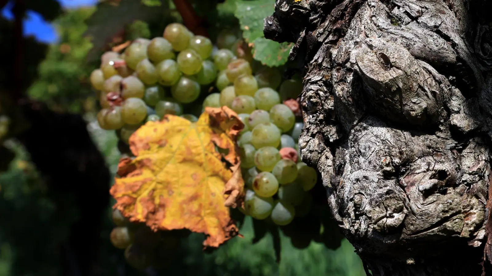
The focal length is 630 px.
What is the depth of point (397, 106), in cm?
24.0
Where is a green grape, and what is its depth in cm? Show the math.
Position in the image: (265, 135)
Opposite edges: (251, 137), (280, 134)
Apparent size = sqrt((280 - 251)^2 + (137 - 134)^2) = 29 px
Physical size ≈ 1.5 cm
Depth = focal length * physical size / apparent size = 630 * 1.5 / 29 = 32.6 cm
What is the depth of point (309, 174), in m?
0.312
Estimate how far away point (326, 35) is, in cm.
27.3
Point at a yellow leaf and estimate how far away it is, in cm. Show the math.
Position in the image: (184, 175)
Opposite edges: (131, 220), (242, 124)
Apparent size = sqrt((242 - 131)^2 + (220 - 124)^2) = 147 px
Physical size ≈ 7.4 cm
Depth = focal length * physical size / apparent size = 630 * 7.4 / 147 = 31.7 cm
